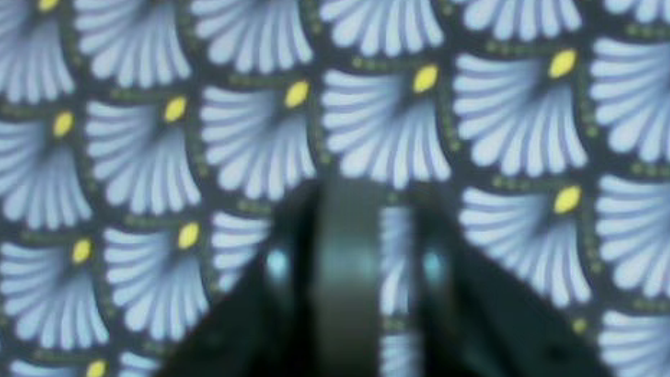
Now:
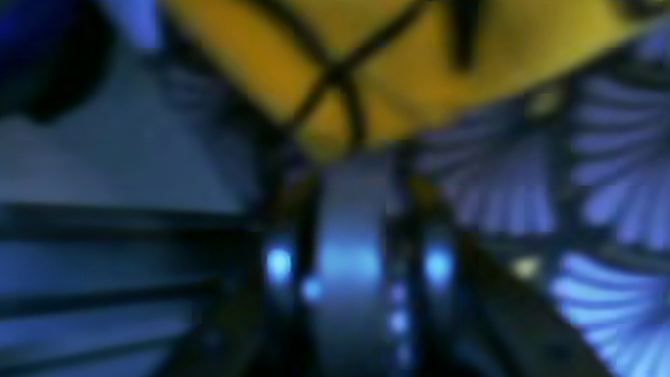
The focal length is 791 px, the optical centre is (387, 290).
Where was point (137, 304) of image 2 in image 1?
out of view
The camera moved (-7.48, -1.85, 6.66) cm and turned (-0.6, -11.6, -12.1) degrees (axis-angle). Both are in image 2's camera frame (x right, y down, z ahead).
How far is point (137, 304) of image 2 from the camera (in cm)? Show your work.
In image 1: out of view, so can't triangulate
Estimated depth ~ 27.3 cm
